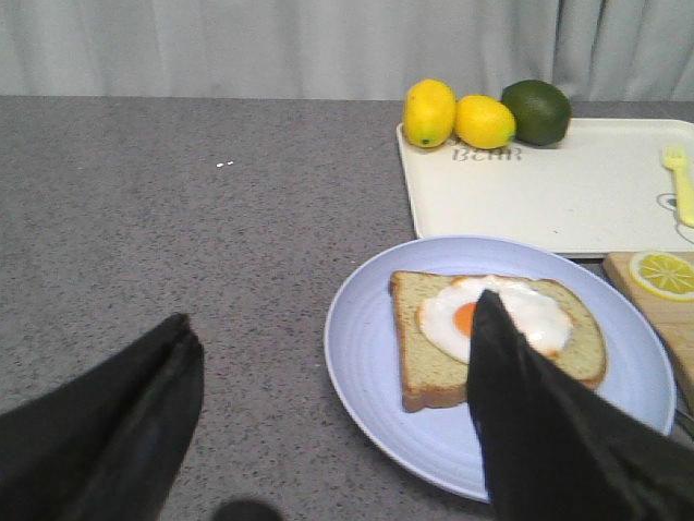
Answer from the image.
Seen from the camera, the spot at pixel <391, 23> lies at a depth of 67 cm.
Along the camera's viewing axis, the spot at pixel <379, 291> is 42 cm out.
The picture puts the fried egg @ <533, 318> at a depth of 37 cm.
From where the picture was taken, the pale-blue plate @ <374, 359> is about 38 cm away.
The segment joining the white tray @ <543, 190> and the pale-blue plate @ <374, 359> has a length of 30 cm.
The picture puts the white tray @ <543, 190> at a depth of 56 cm.
